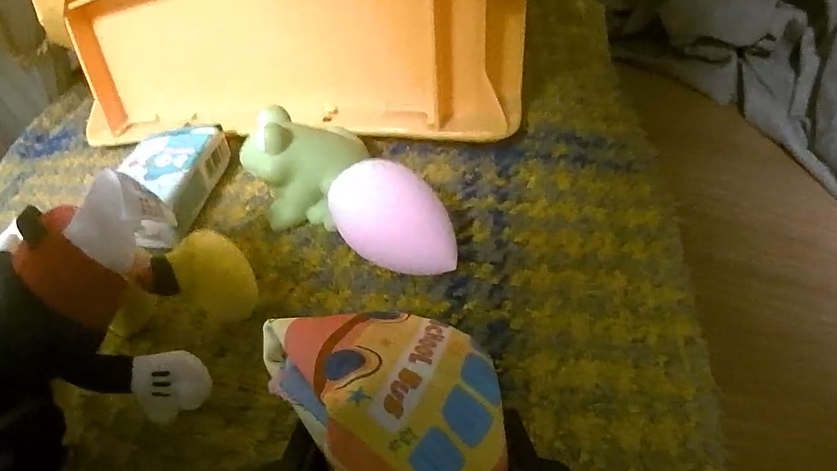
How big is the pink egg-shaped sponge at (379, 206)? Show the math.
Physical size: about 5.3 cm
Edge pixels: (344, 171), (445, 272)
Size in pixels = sqrt((445 - 344)^2 + (272 - 171)^2) = 143 px
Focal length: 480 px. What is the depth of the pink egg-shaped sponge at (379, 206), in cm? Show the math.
Distance from the camera = focal length * physical size / size in pixels = 480 * 5.3 / 143 = 17.8 cm
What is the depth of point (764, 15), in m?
0.230
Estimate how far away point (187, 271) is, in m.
0.156
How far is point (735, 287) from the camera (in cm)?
17.4
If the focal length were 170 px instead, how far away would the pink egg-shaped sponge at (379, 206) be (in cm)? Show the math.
Distance from the camera = focal length * physical size / size in pixels = 170 * 5.3 / 143 = 6.3 cm
